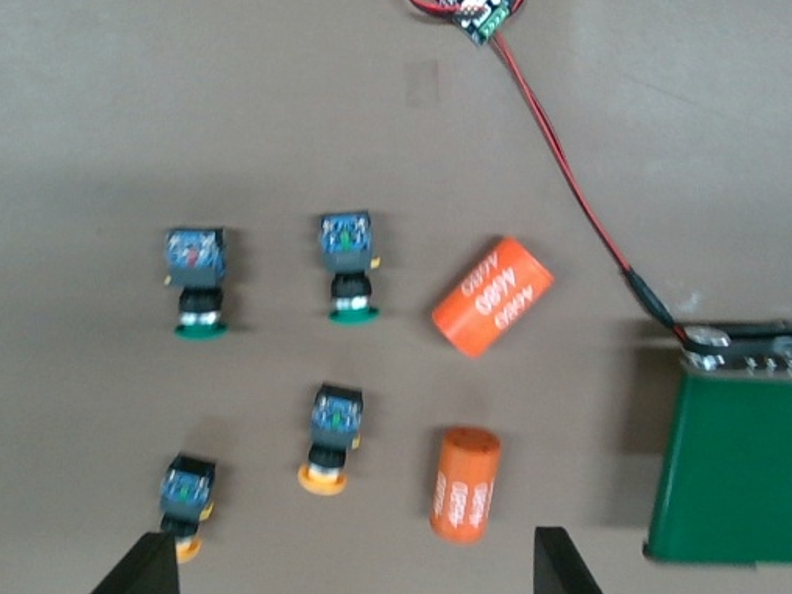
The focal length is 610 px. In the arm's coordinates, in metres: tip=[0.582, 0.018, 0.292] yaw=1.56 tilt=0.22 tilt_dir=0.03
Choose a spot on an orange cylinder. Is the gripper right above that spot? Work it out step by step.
Orange cylinder: at (509, 279)
Spot straight below the gripper: (379, 274)
Offset right in the picture ~ 0.088 m
Offset up in the picture ~ 0.005 m
Picture right, in the arm's axes = (cos(yaw), sin(yaw)) = (cos(1.56), sin(1.56)) = (0.011, 1.000)
Picture up, in the arm's axes = (-sin(yaw), cos(yaw)) = (-1.000, 0.011)
Move = offset right * picture right + offset up * picture up = 0.088 * (0.011, 1.000) + 0.005 * (-1.000, 0.011) = (-0.004, 0.088) m
New position = tip + move = (0.582, 0.018) + (-0.004, 0.088) = (0.578, 0.106) m
Distance to move = sqrt((-0.004)**2 + 0.088**2) = 0.088 m
Lined up (within 0.02 m)? 0.088 >= 0.02, so no
